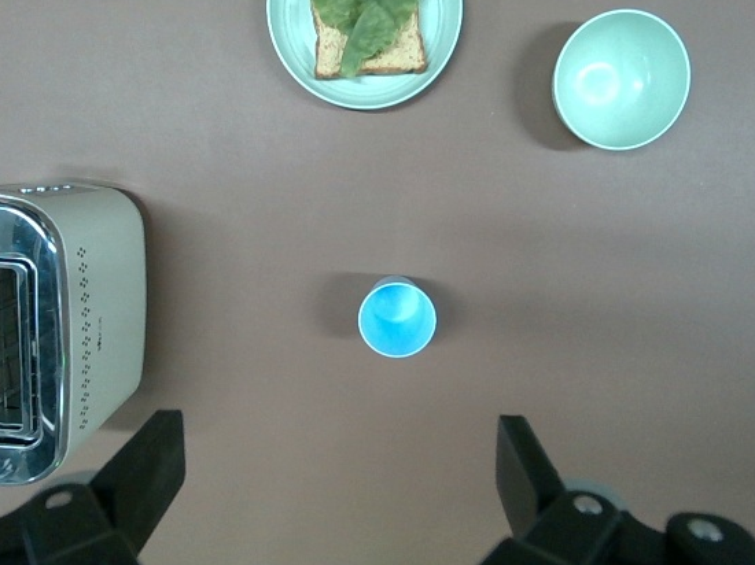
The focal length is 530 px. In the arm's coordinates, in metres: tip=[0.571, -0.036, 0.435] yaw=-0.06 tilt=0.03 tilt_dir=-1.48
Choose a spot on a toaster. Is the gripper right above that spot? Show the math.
Toaster: at (35, 327)
Where the gripper would land: (364, 252)
Gap right in the image ≈ -0.267 m
Gap up in the image ≈ -0.032 m
Image right, in the arm's axes = (cos(yaw), sin(yaw)) = (cos(-0.06), sin(-0.06)) = (0.998, -0.060)
Image up, in the arm's axes = (-sin(yaw), cos(yaw)) = (0.060, 0.998)
Move = gap right × image right + gap up × image up = -0.267 × (0.998, -0.060) + (-0.032) × (0.060, 0.998) = (-0.268, -0.016) m
New position = tip + move = (0.571, -0.036) + (-0.268, -0.016) = (0.303, -0.052) m
Distance to move = √((-0.268)² + (-0.016)²) = 0.268 m
Lined up (within 0.02 m)? 0.268 ≥ 0.02, so no
